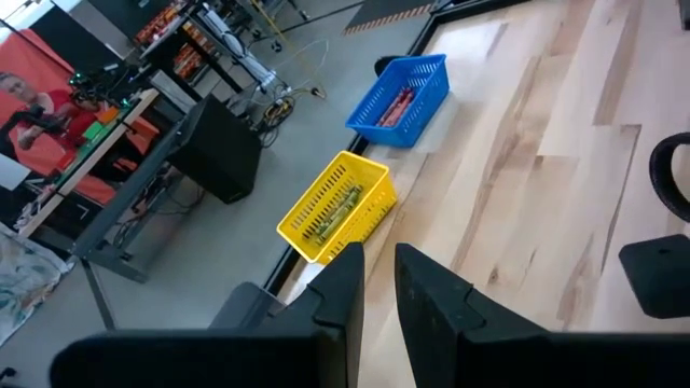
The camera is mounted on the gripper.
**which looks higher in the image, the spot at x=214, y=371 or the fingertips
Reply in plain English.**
In the image, the fingertips appear higher than the spot at x=214, y=371.

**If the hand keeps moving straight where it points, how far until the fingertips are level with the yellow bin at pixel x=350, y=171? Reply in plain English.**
16.3 inches.

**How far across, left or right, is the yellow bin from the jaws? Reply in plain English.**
Best guess: 0.3 inches left.

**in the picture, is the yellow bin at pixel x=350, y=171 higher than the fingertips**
Yes.

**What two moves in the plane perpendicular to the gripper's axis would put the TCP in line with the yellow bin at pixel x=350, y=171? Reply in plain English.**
It's 0.3 inches left and 3.5 inches down.

